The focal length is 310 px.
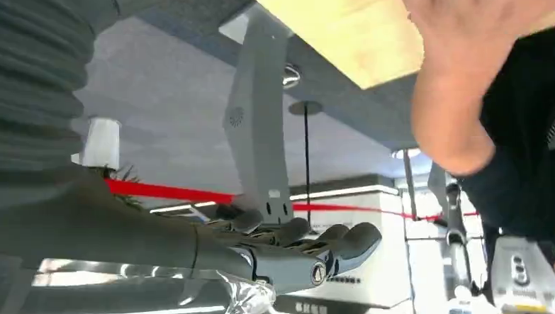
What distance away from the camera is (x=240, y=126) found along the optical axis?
1.370m

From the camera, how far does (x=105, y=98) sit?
237.1cm

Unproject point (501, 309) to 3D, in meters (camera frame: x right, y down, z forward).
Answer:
(1.078, 0.734, 1.417)

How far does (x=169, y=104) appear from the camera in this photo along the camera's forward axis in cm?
248.7

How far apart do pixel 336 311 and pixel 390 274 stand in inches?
43.28

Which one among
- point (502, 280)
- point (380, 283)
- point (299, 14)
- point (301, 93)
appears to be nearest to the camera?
point (299, 14)

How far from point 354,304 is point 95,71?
15.542 ft

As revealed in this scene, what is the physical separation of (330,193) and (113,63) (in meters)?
4.333

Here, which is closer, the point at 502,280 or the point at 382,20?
the point at 382,20

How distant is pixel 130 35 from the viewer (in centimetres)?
168.2

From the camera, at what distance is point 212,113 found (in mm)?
2688

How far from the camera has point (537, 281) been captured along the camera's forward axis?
1.353 meters

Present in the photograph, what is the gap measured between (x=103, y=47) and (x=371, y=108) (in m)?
2.059

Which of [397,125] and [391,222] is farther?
[391,222]

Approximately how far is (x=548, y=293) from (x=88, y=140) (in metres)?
3.317

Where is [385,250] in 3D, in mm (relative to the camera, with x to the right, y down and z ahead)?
(1748, 1519, 4884)

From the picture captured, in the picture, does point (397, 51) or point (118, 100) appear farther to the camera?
point (118, 100)

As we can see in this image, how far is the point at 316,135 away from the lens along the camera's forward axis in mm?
3313

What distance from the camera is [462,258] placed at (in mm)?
1631

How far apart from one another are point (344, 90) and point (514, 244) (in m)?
1.455

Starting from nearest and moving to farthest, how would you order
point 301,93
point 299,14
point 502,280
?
point 299,14, point 502,280, point 301,93

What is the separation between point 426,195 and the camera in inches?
185.77

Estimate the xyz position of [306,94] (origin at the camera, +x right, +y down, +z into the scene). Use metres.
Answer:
(0.229, -0.486, 2.398)
